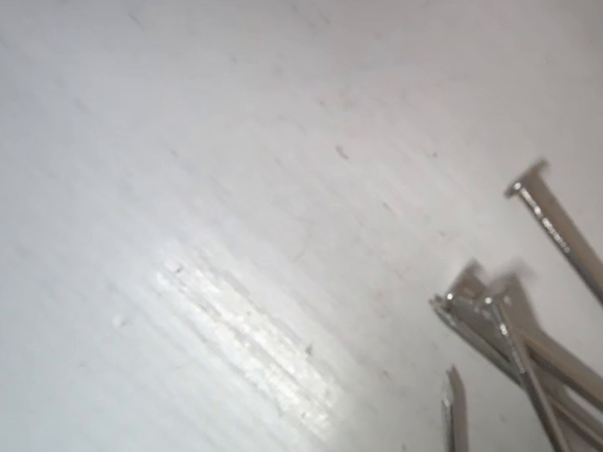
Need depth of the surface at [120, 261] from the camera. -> Somewhere near 9.5 cm.
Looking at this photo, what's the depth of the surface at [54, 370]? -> Somewhere near 10.1 cm.
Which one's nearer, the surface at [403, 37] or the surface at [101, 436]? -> The surface at [403, 37] is nearer the lens.
